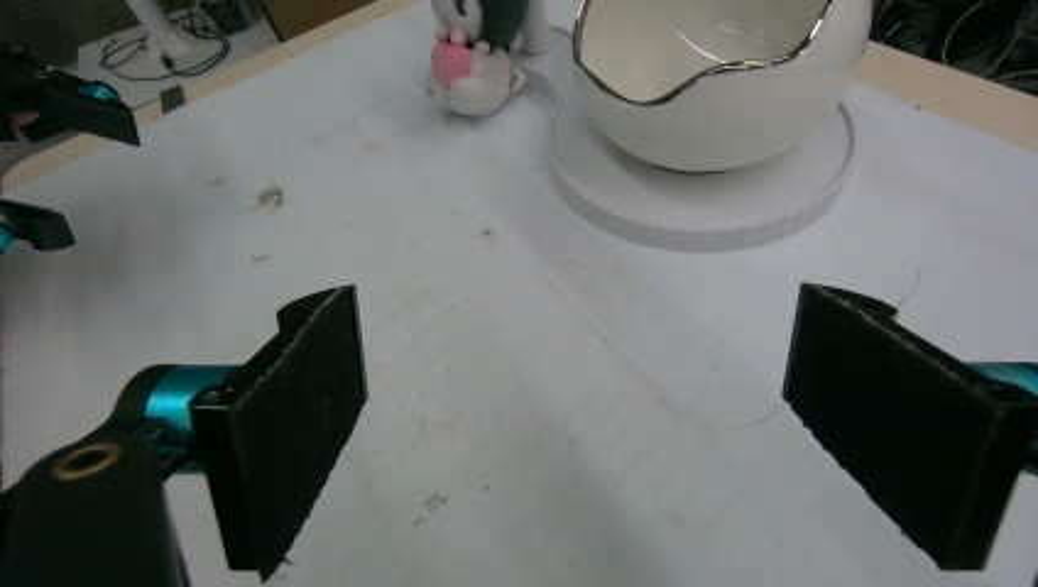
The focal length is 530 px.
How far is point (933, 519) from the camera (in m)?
0.071
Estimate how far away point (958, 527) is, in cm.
6.7
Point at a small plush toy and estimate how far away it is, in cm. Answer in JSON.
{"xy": [471, 84], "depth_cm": 33.1}
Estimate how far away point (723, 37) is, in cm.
29.3
